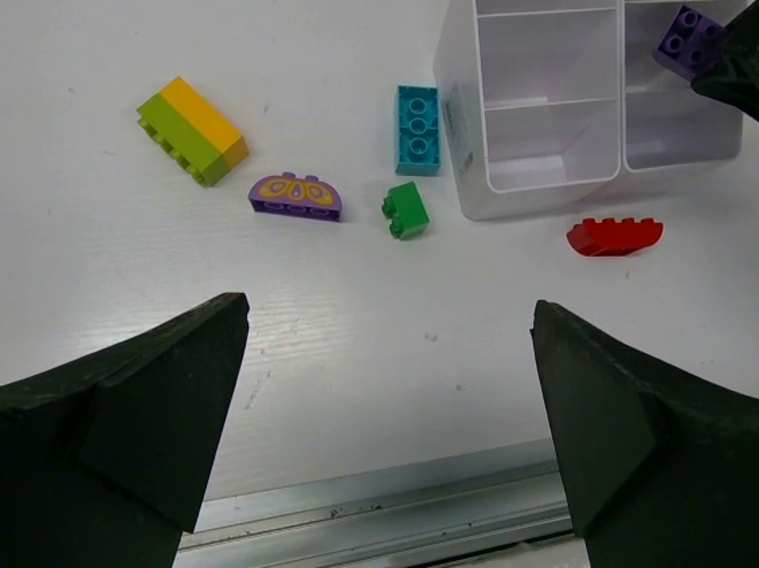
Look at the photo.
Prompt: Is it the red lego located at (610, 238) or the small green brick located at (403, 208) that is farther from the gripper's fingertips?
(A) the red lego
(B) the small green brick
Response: (A)

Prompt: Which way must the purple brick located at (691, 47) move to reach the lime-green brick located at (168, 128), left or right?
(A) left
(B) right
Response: (A)

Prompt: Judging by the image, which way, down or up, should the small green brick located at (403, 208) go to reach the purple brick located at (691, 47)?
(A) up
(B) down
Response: (A)

